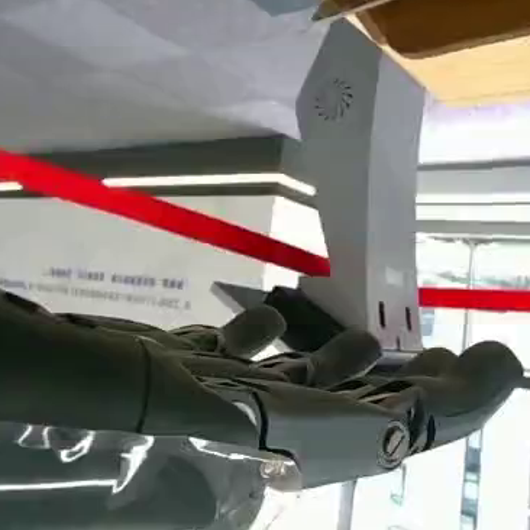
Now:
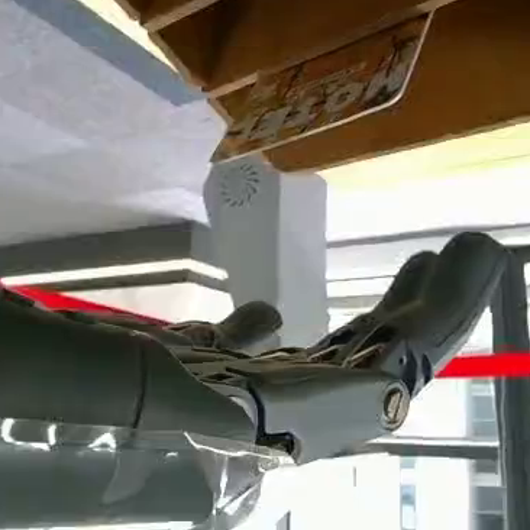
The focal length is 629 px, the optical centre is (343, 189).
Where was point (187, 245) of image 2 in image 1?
[277, 158]
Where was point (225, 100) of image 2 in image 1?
out of view
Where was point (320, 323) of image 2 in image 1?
[405, 245]
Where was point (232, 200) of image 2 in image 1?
[325, 114]
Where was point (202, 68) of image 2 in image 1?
out of view
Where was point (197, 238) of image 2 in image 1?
[288, 152]
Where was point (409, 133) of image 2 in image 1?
out of view
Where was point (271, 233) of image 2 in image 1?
[362, 151]
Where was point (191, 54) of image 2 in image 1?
out of view
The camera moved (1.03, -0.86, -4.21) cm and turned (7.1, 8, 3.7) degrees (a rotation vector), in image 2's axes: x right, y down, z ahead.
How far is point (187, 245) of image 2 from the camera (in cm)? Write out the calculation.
Same point in image 1: (277, 158)
Lens distortion: small
Without the rotation = (277, 158) rotated by (-7.1, -8, -3.7) degrees = (187, 244)
Shift in y = 244 − 245 = -1 px, too small to triangulate
Depth ≈ 273.3 cm
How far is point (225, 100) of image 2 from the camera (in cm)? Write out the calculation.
Same point in image 1: out of view, so can't triangulate
Depth ≈ 18.8 cm
